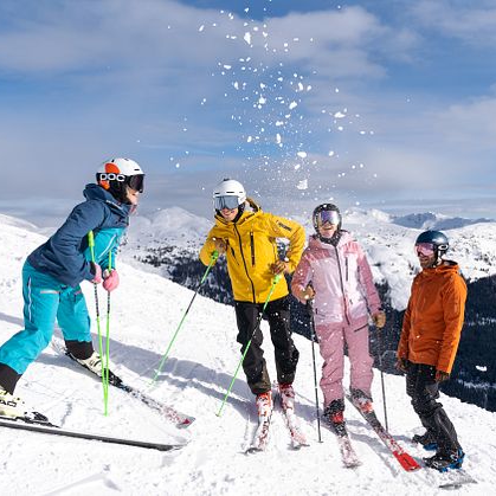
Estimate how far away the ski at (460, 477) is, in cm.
495.7
